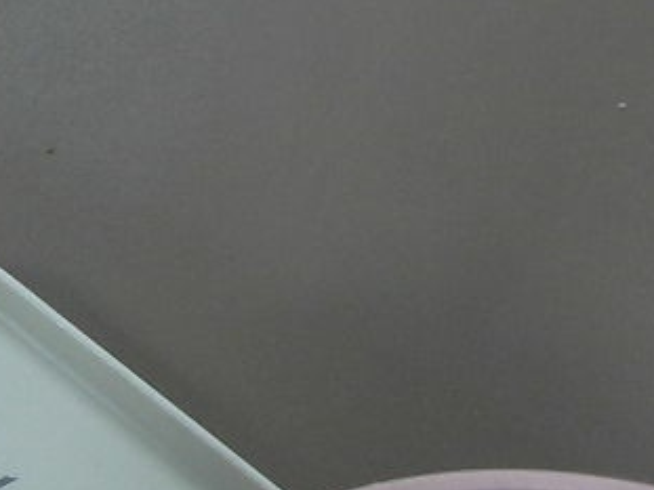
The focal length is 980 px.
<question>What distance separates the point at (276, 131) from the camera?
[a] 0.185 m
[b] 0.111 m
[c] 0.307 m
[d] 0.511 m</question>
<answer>c</answer>
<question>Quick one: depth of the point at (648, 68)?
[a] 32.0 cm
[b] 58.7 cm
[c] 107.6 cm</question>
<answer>a</answer>
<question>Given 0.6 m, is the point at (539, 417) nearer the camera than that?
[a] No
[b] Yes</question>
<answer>b</answer>
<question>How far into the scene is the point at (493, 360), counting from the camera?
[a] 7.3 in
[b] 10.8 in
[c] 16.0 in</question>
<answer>b</answer>
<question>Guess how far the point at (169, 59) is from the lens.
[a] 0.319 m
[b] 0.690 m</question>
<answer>a</answer>
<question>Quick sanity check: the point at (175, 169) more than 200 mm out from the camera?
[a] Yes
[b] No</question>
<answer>a</answer>
